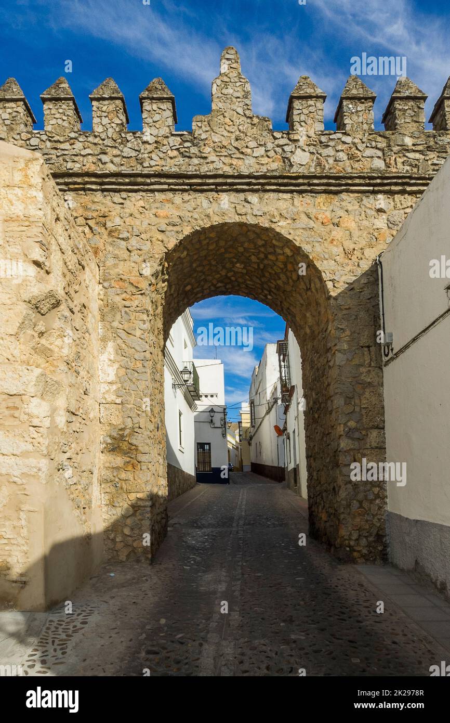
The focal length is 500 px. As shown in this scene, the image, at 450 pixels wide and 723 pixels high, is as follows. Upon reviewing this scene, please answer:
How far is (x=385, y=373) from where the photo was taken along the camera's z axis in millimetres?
6086

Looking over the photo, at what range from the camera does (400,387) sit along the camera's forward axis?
5566 millimetres

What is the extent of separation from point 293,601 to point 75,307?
356 centimetres

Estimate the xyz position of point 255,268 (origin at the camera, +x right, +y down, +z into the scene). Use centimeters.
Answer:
(45, -139, 750)

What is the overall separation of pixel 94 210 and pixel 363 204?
3.47 m

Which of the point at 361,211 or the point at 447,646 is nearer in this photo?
the point at 447,646

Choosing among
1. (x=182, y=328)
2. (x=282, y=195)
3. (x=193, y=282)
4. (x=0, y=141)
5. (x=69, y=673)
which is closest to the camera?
(x=69, y=673)

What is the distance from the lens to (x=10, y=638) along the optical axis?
3.65 m

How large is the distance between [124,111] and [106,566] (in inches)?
224

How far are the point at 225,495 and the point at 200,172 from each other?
1117 cm

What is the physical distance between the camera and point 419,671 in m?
3.23

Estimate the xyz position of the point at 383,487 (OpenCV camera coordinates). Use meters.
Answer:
(1.88, 1.49, 5.98)

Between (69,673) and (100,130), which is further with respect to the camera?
(100,130)

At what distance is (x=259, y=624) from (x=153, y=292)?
157 inches

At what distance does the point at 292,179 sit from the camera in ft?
21.3

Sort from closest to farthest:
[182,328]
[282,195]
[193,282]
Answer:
[282,195] < [193,282] < [182,328]

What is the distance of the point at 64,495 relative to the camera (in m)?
4.59

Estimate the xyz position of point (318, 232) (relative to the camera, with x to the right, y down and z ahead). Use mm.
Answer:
(1203, -1649, 6473)

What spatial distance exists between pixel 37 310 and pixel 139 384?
1.94 m

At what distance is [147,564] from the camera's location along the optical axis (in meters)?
5.77

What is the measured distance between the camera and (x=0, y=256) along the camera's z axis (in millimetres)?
4344

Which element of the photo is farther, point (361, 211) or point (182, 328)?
point (182, 328)

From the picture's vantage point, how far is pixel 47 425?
14.0 ft
